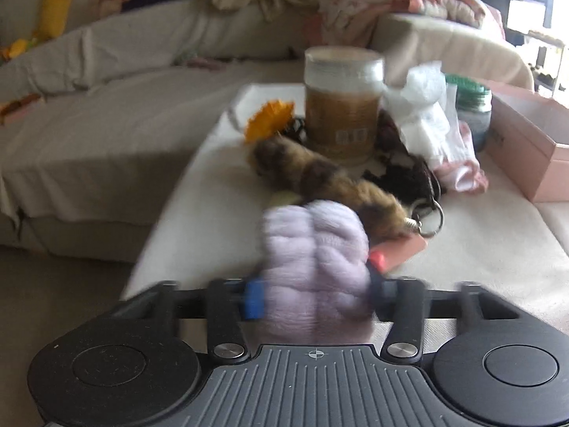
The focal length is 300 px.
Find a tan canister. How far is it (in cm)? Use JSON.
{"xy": [343, 79], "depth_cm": 23.0}
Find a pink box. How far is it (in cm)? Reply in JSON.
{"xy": [550, 151], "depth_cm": 20.6}
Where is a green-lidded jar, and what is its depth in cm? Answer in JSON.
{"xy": [472, 95], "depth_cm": 25.0}
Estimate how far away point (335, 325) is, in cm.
10.7
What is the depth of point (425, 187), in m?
0.216
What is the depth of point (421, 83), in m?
0.210
